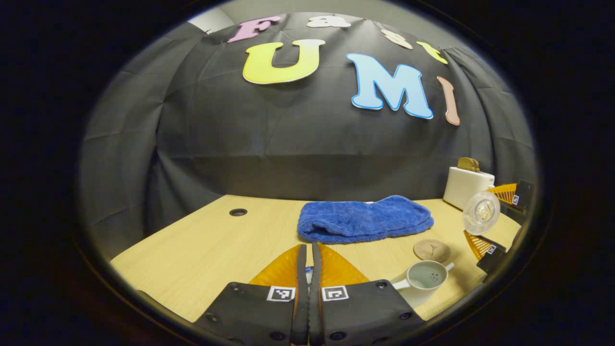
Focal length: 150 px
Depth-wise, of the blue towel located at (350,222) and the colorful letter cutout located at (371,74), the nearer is the blue towel.
